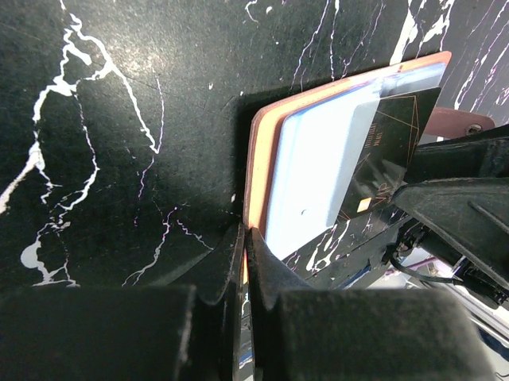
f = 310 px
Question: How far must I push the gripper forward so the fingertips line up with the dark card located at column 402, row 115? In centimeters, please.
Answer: I'd say 5.8 centimeters.

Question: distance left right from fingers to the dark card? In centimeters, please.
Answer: For the dark card: 8.4 centimeters right.

